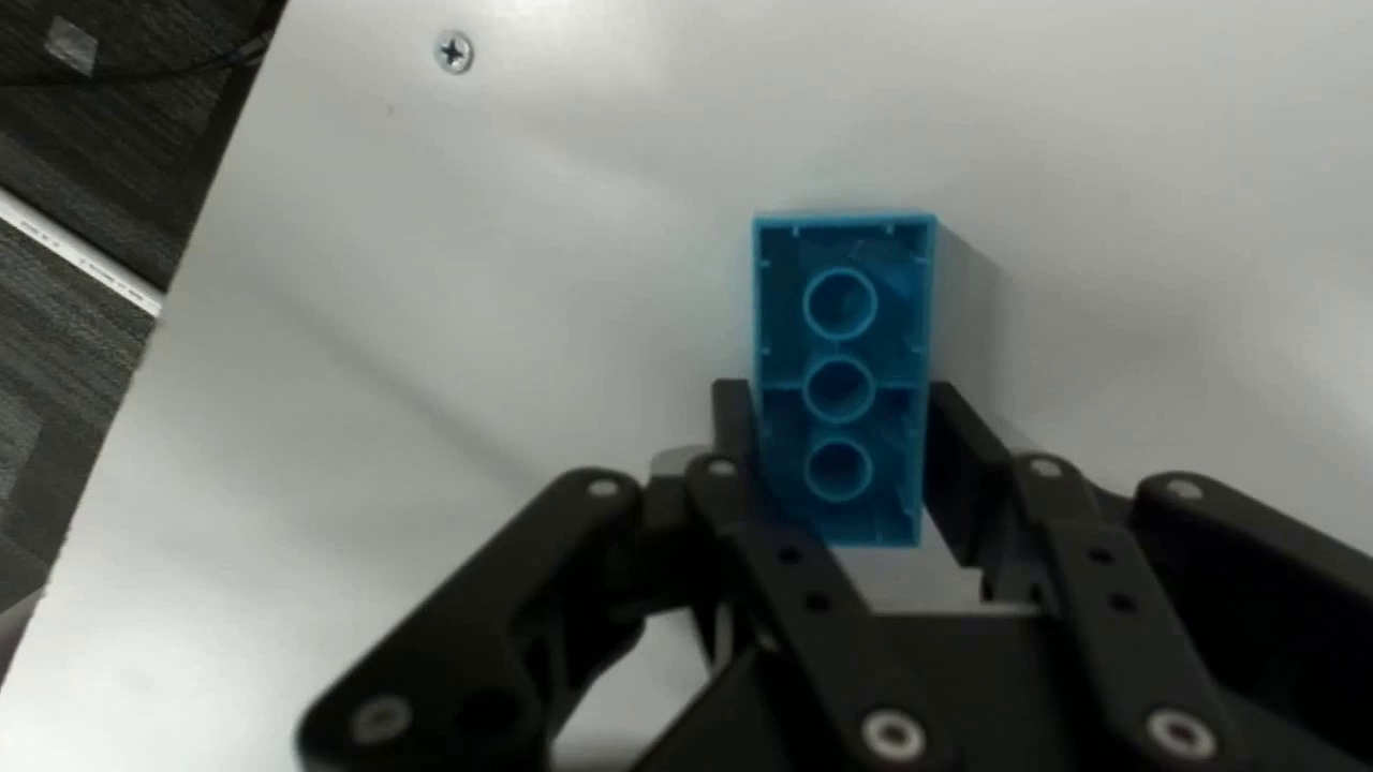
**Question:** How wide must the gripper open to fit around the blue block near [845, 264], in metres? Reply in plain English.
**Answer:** For the blue block near [845, 264], the width is 0.031 metres.

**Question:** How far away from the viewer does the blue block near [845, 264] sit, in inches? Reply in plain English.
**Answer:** From the lens, the blue block near [845, 264] is about 5.7 inches away.

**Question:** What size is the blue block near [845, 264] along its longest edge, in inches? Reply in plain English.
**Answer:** End to end, the blue block near [845, 264] spans about 2.5 inches.

